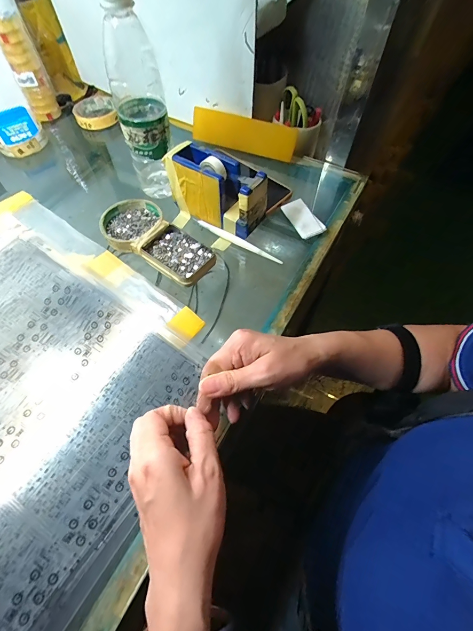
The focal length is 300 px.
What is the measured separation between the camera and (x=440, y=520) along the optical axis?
0.18 m

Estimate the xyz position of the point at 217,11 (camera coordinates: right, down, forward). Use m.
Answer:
(-0.026, -0.417, 0.413)

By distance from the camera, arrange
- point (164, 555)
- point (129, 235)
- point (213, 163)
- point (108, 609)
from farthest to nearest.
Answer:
1. point (129, 235)
2. point (213, 163)
3. point (108, 609)
4. point (164, 555)

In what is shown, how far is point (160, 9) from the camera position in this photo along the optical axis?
44.9 centimetres

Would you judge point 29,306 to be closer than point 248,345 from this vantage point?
No

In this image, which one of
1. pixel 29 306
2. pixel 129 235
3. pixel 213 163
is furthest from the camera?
pixel 129 235

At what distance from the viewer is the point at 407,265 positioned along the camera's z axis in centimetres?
173.8

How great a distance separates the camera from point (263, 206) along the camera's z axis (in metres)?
0.40

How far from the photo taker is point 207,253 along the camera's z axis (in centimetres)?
39.3

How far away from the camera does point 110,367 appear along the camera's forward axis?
306 mm

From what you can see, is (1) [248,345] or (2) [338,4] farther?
(2) [338,4]

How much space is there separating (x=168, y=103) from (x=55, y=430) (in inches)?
22.98

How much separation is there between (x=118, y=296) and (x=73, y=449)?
0.16m

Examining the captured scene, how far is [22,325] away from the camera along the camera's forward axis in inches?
12.23

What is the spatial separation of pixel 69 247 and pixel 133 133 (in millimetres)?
169

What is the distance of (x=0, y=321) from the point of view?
31.2 centimetres

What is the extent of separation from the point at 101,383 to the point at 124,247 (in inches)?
7.39

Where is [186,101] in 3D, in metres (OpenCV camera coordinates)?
(-0.093, -0.394, 0.552)

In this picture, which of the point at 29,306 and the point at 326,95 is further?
the point at 326,95

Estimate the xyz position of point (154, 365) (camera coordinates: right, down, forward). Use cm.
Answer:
(-8.5, 5.1, 30.8)

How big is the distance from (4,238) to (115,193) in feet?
1.70

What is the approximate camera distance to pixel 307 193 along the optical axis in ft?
1.85

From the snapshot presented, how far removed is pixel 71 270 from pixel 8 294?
76 mm
